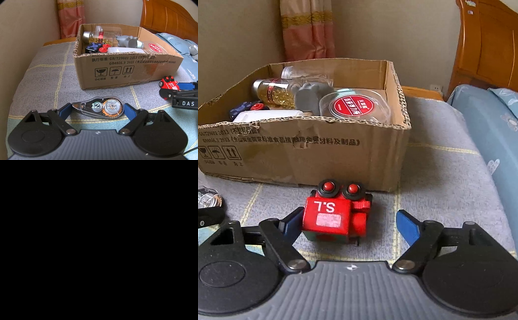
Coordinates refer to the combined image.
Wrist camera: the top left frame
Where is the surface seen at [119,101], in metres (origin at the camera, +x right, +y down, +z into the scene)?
(0.035, 0.031, 0.144)

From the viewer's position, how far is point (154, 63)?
0.148m

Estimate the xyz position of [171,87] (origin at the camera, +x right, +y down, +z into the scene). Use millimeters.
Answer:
(160, 10, 154)

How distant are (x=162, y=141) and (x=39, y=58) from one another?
34.1 centimetres

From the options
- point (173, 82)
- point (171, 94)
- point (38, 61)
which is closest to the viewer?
point (171, 94)

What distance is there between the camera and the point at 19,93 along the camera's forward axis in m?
0.159

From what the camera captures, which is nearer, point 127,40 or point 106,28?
point 127,40

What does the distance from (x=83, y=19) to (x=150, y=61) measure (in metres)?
0.826

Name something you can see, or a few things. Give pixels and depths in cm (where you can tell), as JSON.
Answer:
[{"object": "red-labelled lid", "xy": [155, 47], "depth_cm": 20.3}, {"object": "dark dotted block", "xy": [93, 47], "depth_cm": 19.9}, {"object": "clear correction tape dispenser", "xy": [99, 106]}, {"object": "grey checked blanket", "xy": [43, 76], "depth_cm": 19.8}, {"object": "red toy train", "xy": [168, 85], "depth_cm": 16.0}, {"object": "open cardboard box", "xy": [123, 70], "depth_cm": 15.0}]

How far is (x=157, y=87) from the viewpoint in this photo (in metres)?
0.184

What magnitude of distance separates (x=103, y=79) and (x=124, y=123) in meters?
0.083

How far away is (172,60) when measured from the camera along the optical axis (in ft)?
0.484

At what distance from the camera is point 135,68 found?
15.1 centimetres

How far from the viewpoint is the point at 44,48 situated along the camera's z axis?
0.302 metres

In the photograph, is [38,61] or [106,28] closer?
[38,61]

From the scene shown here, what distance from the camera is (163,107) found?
0.150m

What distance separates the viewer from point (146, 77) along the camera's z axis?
17.5cm

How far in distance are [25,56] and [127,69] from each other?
37.4 cm
